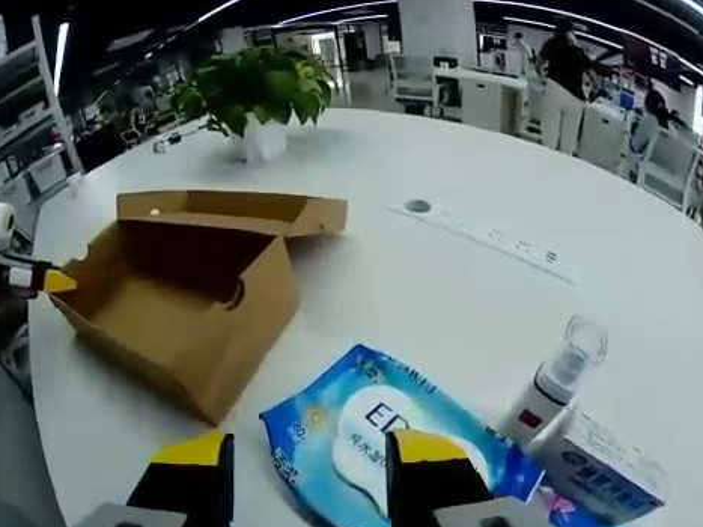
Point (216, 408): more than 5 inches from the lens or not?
yes
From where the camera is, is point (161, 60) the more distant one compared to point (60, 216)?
yes
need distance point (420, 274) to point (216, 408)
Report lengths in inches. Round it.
about 10 inches
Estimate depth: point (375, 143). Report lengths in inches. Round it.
about 29 inches
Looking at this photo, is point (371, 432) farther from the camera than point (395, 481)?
yes
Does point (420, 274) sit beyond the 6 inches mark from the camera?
yes
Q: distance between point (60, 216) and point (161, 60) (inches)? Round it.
about 221 inches
